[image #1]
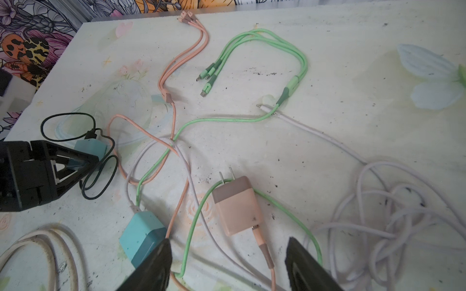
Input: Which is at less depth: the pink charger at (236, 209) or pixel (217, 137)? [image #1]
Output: The pink charger at (236, 209)
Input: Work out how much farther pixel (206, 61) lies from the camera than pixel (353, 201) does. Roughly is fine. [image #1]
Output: 119 millimeters
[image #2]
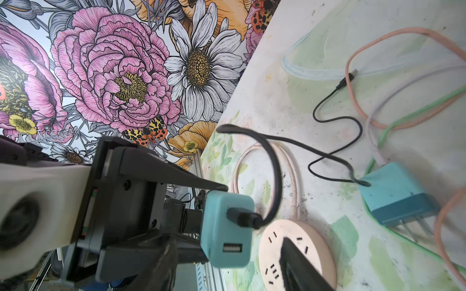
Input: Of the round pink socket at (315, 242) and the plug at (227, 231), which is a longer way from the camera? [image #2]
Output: The round pink socket
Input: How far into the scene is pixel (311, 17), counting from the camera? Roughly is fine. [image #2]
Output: 335 millimeters
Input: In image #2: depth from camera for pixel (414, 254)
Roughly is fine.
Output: 146 millimeters
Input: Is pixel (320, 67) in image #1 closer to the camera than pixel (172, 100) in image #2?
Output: Yep
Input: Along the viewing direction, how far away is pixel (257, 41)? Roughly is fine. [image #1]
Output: 261 millimeters
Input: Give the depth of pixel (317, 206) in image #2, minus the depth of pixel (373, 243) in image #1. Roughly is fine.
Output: 84 millimeters
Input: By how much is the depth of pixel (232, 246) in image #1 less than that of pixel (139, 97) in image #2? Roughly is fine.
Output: 374 millimeters
